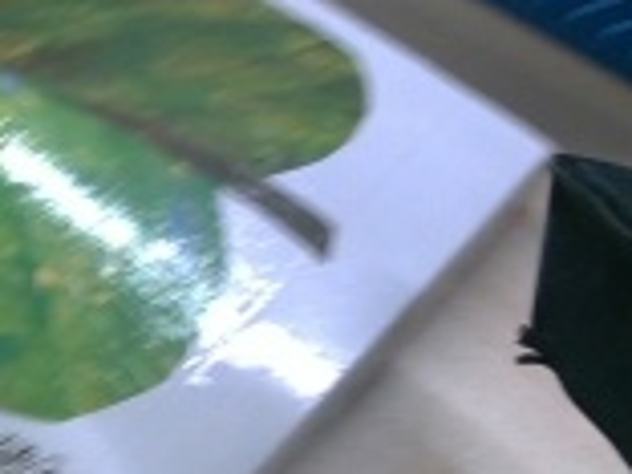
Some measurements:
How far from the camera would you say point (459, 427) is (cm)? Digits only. 13.9
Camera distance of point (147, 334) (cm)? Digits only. 13.0
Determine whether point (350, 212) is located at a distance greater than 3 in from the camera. yes
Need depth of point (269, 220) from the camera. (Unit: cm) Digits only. 13.9
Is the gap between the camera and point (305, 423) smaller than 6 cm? no
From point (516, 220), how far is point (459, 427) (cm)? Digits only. 3.7
